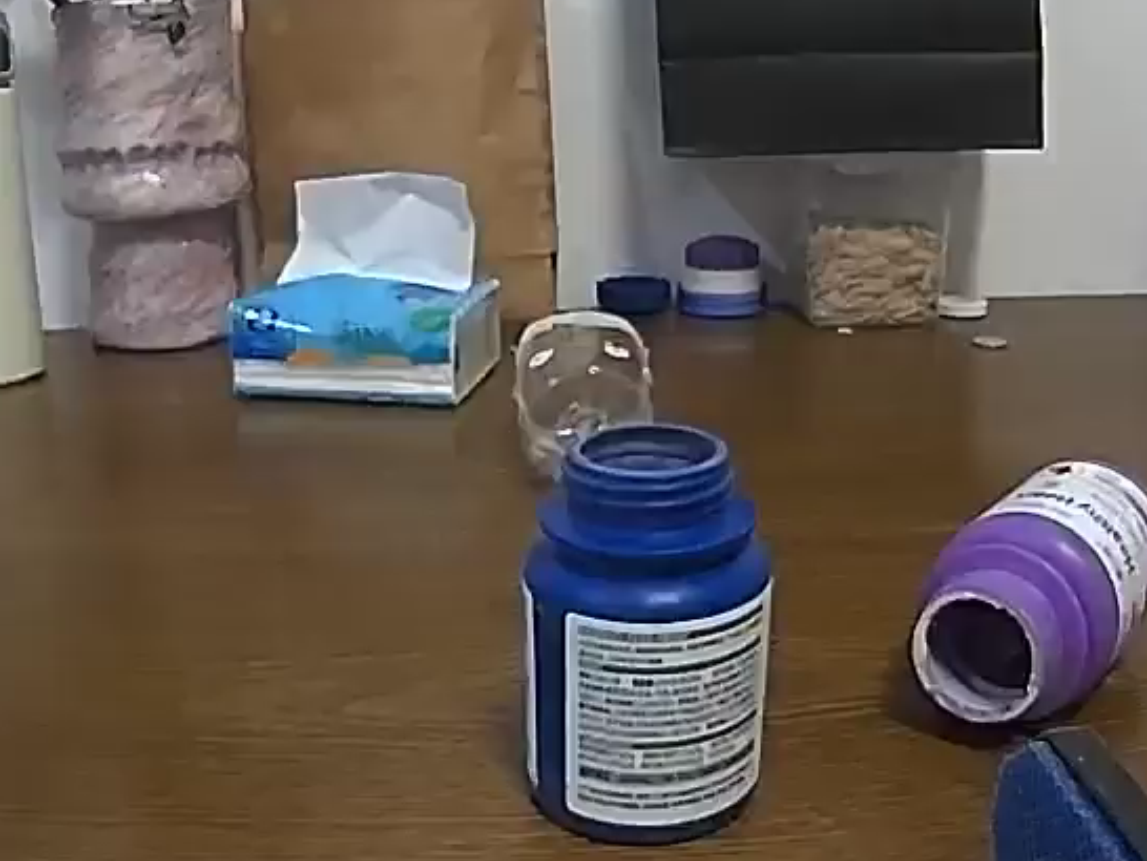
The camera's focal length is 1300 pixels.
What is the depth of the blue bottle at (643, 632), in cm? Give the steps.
Actual size ≈ 5.8 cm
Endpoints: (526, 632), (767, 632)
Size in the image = 767 - 526 = 241 px
Distance from the camera = focal length × actual size / size in the image = 1300 × 5.8 / 241 = 31.3 cm
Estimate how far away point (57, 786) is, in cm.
34.6
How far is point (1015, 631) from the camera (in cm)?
33.7
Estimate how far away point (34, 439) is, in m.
0.67
